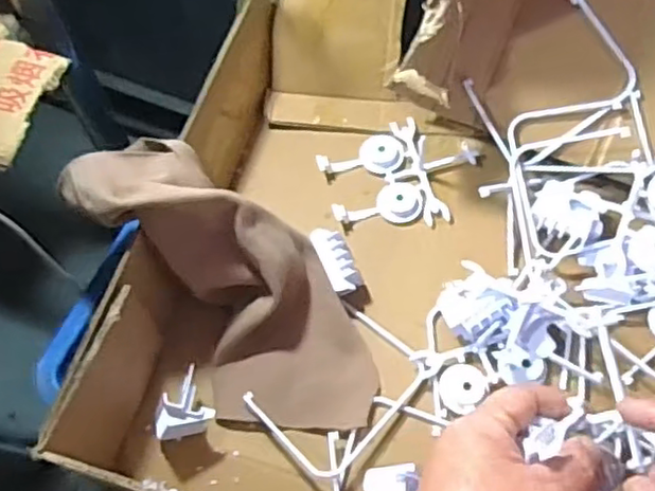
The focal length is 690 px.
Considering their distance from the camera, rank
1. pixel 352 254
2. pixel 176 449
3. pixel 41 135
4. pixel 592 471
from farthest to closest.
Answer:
pixel 41 135
pixel 352 254
pixel 176 449
pixel 592 471

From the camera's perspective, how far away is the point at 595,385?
0.575m

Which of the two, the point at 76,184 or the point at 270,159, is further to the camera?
the point at 270,159

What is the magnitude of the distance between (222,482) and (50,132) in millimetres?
562

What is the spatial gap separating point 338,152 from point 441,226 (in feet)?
0.418

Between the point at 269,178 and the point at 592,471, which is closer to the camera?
the point at 592,471

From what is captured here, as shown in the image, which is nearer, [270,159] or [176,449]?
[176,449]

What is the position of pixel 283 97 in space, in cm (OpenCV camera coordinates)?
(-4.5, -15.1, 69.9)

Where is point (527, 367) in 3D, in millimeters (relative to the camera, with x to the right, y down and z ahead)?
(167, 102, 573)

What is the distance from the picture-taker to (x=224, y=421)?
0.573 meters

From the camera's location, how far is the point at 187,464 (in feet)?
1.855

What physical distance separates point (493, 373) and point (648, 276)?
153mm

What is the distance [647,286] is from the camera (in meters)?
0.593

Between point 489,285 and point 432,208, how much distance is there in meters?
0.109

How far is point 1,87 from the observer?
52.8 centimetres

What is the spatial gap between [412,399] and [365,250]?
0.146m

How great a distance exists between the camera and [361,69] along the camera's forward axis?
68.9 centimetres

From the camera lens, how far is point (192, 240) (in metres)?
0.528

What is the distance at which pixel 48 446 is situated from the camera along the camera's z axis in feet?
1.465

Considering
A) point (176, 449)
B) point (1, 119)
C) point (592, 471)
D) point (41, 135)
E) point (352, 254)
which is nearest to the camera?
point (592, 471)

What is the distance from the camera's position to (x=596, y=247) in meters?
0.600

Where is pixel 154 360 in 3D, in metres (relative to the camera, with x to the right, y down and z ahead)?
(-0.152, 0.101, 0.600)

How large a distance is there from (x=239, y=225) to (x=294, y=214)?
138 mm
